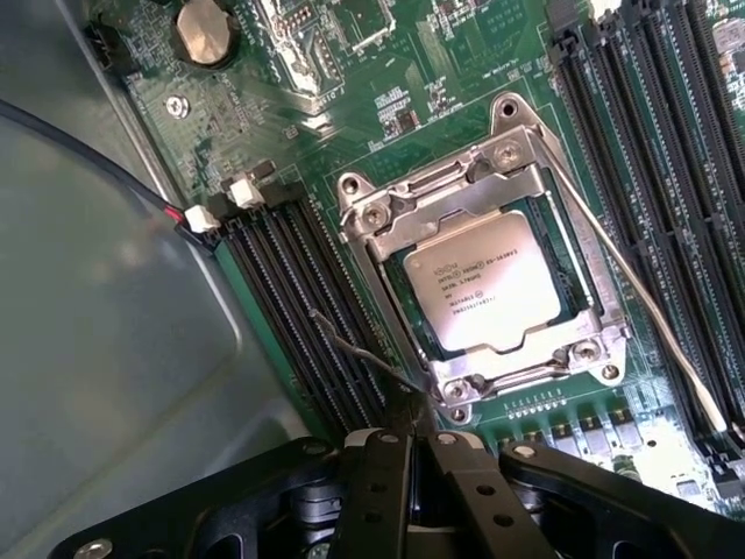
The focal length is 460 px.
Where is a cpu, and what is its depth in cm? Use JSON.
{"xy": [488, 285], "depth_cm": 15.1}
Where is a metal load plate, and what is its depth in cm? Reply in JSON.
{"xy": [530, 175], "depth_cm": 13.8}
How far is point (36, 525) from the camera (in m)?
0.098
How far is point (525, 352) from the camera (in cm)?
15.7
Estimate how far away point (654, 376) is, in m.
0.155
